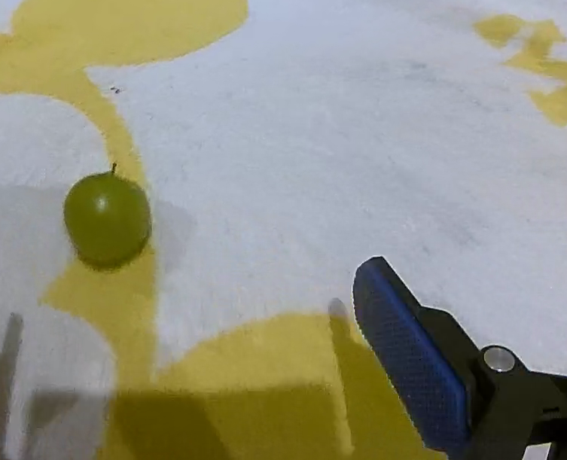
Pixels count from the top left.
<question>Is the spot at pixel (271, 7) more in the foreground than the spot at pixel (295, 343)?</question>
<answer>no</answer>
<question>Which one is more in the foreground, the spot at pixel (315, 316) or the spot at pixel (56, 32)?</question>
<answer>the spot at pixel (315, 316)</answer>
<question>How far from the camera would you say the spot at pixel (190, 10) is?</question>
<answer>23.9 centimetres</answer>
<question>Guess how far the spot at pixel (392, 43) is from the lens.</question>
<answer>21.8 centimetres</answer>
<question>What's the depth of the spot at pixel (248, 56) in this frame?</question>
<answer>21.4 centimetres</answer>
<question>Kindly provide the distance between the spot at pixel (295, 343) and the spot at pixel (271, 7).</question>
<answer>18.9 centimetres</answer>
